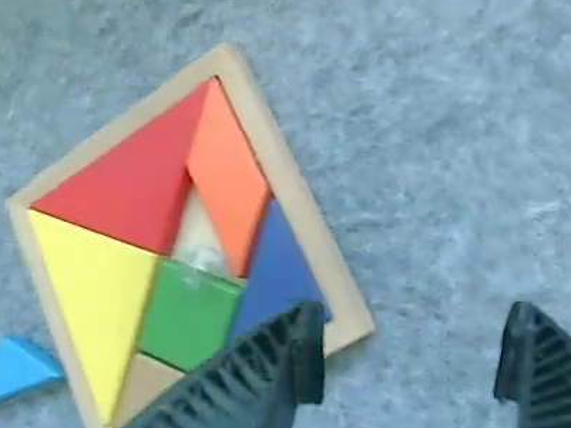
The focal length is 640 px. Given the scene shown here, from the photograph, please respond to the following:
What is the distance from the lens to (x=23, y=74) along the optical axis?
304 mm

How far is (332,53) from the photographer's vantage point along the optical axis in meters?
0.232

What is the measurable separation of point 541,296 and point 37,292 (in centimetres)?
19.7

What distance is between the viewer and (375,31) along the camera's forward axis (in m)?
0.225

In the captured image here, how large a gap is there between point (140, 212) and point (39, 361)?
7.5 cm

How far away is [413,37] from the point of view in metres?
0.218

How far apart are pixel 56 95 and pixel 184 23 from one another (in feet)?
0.229

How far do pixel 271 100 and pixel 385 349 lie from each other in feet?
0.330

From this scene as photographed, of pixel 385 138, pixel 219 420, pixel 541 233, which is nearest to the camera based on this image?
pixel 219 420

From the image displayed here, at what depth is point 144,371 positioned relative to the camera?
0.812 ft

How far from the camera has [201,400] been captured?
10.0cm

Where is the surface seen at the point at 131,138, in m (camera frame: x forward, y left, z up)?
(0.260, 0.059, 0.030)

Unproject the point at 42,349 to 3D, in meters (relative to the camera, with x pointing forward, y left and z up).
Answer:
(0.283, 0.100, -0.056)

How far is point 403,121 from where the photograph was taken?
21.7 centimetres

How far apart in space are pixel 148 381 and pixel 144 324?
21mm

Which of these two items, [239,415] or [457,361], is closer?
[239,415]

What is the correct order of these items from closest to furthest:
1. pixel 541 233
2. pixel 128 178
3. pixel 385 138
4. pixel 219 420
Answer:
pixel 219 420 < pixel 541 233 < pixel 385 138 < pixel 128 178

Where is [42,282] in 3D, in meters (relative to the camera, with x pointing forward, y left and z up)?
(0.276, 0.097, -0.027)

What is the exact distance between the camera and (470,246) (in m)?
0.203

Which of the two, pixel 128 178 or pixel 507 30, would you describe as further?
pixel 128 178

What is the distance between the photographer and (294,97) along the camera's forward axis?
23.8 centimetres

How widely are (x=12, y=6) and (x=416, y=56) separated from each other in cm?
19.8

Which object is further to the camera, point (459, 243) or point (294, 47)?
point (294, 47)
